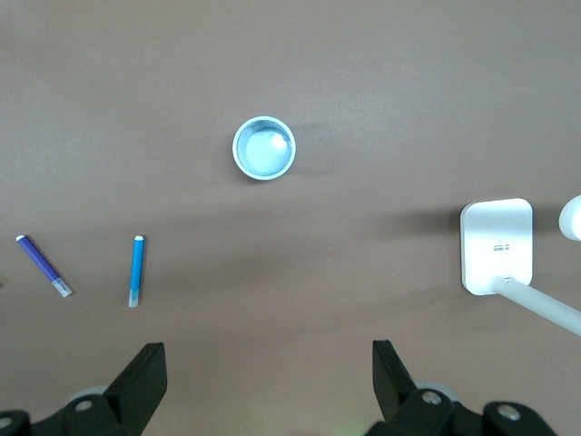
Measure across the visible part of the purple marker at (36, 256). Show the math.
Real span ≈ 13.3 cm
Edges: (19, 235), (68, 294)
Span in the image = √((68 − 19)² + (294 − 235)²) = 77 px
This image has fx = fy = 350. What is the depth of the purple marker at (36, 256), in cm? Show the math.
Depth = focal length × real span / span in the image = 350 × 13.3 / 77 = 60.5 cm
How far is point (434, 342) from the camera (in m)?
0.656
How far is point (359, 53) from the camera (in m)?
0.569
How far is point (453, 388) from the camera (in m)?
0.672
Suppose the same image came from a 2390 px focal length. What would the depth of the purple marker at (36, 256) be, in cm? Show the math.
Depth = focal length × real span / span in the image = 2390 × 13.3 / 77 = 412.8 cm
